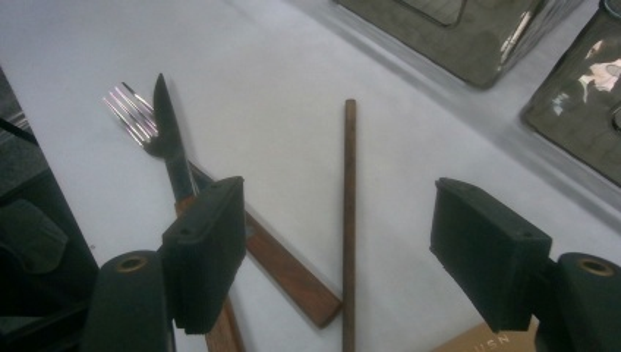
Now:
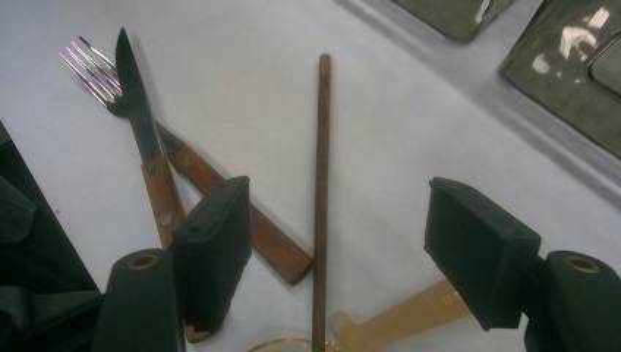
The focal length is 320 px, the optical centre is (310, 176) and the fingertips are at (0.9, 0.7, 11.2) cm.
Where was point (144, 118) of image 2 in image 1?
[178, 157]
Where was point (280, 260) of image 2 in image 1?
[309, 302]
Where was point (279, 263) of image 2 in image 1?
[308, 305]
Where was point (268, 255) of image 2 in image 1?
[298, 298]
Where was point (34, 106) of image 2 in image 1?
[77, 145]
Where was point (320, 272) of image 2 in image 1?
[349, 314]
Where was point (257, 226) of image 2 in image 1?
[285, 267]
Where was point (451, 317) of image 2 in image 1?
out of view
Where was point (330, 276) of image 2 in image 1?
[359, 319]
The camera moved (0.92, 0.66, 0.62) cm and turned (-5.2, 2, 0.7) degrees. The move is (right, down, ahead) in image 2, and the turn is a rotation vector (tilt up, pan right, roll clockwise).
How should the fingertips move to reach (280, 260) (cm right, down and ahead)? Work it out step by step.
In image 1: (309, 302)
Lens distortion: small
With the camera's turn undone = (309, 302) rotated by (5.2, -2, -0.7) degrees = (299, 270)
Shift in x = 299 - 280 = 19 px
Pixels from centre = 299 - 310 = -11 px
Depth = (focal length × move right - pixels from centre × move ahead) / shift = (320 × 0.92 - (-11) × 0.62) / 19 = (294.4 - (-6.82)) / 19 = 301.22 / 19 = 15.9 cm
Right of the camera = (x - centre x) × depth / focal length = (280 - 310) × 15.9 / 320 = -1.5 cm
Down from the camera = (y - centre y) × depth / focal length = (260 - 176) × 15.9 / 320 = 4.2 cm
From the fingertips = (right, down, depth) - fingertips = (-1.5, 4.2, 15.9) - (0.9, 0.7, 11.2) = (-2.4, 3.5, 4.7) cm
Would the fingertips close on that exact spot? no
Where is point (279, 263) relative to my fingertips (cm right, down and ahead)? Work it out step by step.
In image 1: (308, 305)
Lens distortion: small
With the camera's turn undone = (308, 305) rotated by (5.2, -2, -0.7) degrees = (298, 273)
Shift in x = 298 - 279 = 19 px
Pixels from centre = 298 - 310 = -12 px
Depth = (focal length × move right - pixels from centre × move ahead) / shift = (320 × 0.92 - (-12) × 0.62) / 19 = (294.4 - (-7.44)) / 19 = 301.84 / 19 = 15.9 cm
Right of the camera = (x - centre x) × depth / focal length = (279 - 310) × 15.9 / 320 = -1.5 cm
Down from the camera = (y - centre y) × depth / focal length = (263 - 176) × 15.9 / 320 = 4.3 cm
From the fingertips = (right, down, depth) - fingertips = (-1.5, 4.3, 15.9) - (0.9, 0.7, 11.2) = (-2.4, 3.6, 4.7) cm
Would the fingertips close on that exact spot? no
